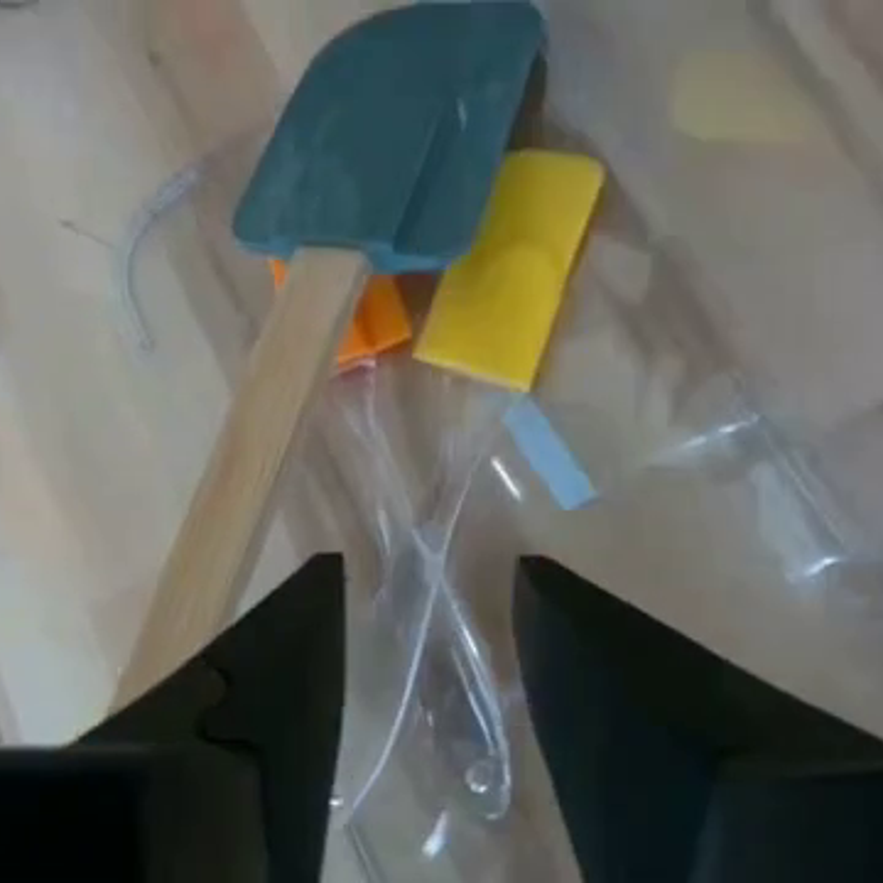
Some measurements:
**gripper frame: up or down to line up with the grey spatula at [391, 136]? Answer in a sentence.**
It's up.

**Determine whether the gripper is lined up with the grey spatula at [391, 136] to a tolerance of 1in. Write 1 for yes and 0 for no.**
0

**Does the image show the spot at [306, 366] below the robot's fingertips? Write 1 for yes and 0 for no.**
0.

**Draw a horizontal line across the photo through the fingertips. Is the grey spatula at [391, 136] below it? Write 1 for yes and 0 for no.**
0.

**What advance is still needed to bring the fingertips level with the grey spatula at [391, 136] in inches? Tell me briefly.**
About 4.1in, forward only.

